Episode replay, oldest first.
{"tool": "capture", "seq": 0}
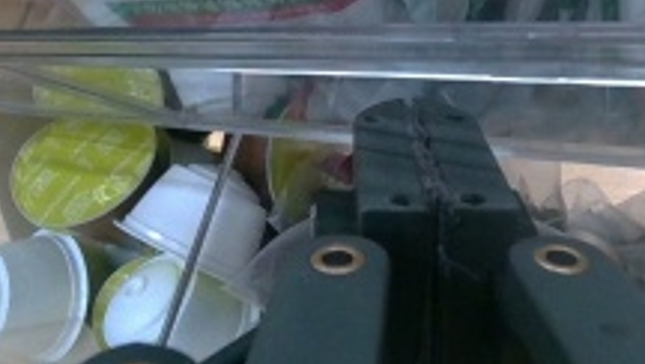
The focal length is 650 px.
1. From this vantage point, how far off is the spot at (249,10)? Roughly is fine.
The camera is 113 mm from the spot at (249,10).
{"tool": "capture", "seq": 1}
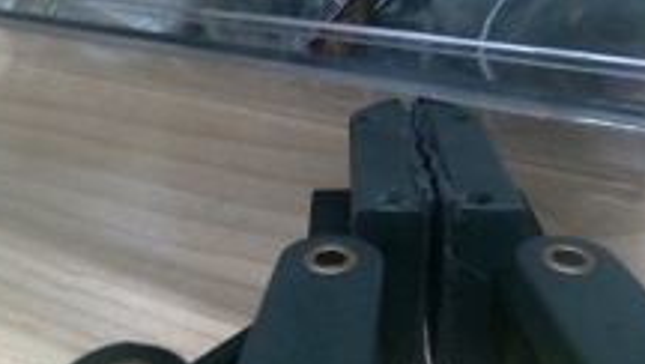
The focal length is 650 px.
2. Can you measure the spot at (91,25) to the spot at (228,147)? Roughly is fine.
Approximately 80 mm.
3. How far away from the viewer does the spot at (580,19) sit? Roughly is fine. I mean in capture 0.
The spot at (580,19) sits about 134 mm away.
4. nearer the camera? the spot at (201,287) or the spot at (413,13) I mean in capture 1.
The spot at (413,13) is nearer.
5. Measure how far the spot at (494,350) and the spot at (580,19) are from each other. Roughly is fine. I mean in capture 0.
That's roughly 84 mm.
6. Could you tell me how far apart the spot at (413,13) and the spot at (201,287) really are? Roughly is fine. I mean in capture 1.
It comes to 98 mm.
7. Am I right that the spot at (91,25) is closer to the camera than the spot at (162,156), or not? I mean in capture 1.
Yes
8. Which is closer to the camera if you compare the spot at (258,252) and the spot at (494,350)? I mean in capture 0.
It looks like the spot at (494,350) is nearer.
